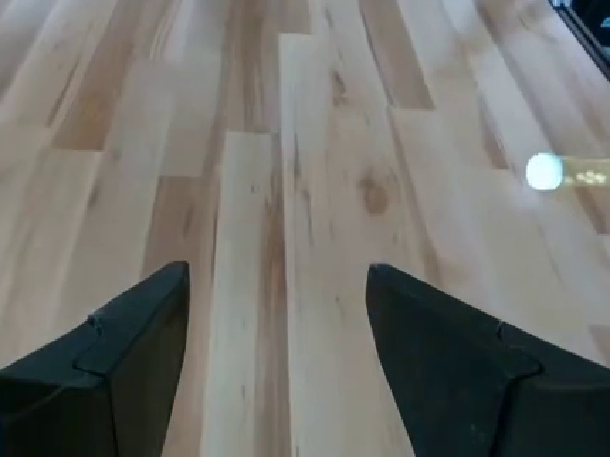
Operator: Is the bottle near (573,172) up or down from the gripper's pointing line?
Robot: It's down.
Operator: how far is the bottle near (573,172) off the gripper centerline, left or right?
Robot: Close to 240 millimeters right.
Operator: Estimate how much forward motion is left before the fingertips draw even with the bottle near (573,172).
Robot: That'd be 240 millimeters.
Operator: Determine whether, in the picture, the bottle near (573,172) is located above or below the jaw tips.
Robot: In the picture, the bottle near (573,172) is above the jaw tips.
